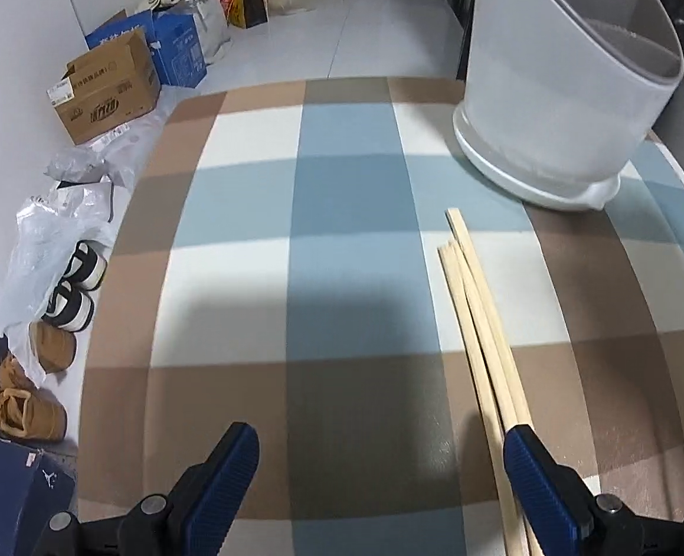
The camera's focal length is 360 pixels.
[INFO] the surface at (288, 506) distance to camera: 4 inches
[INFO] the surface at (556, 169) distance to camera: 6 inches
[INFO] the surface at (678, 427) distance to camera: 4 inches
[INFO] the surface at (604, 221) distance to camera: 7 inches
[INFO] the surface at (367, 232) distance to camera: 7 inches
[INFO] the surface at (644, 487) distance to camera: 4 inches
